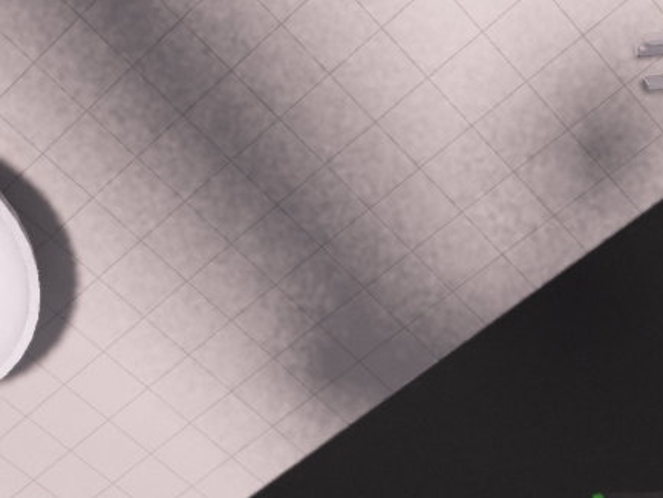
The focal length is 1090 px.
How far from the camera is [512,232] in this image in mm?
353

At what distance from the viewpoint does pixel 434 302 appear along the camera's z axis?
366 millimetres

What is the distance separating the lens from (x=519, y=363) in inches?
52.18

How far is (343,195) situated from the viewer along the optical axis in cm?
34.7

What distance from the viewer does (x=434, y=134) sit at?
33.7 cm

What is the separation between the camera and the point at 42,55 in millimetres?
325

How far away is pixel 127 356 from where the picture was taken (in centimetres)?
37.6

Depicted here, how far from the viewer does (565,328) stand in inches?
51.23

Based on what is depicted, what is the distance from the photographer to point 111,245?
0.356 m
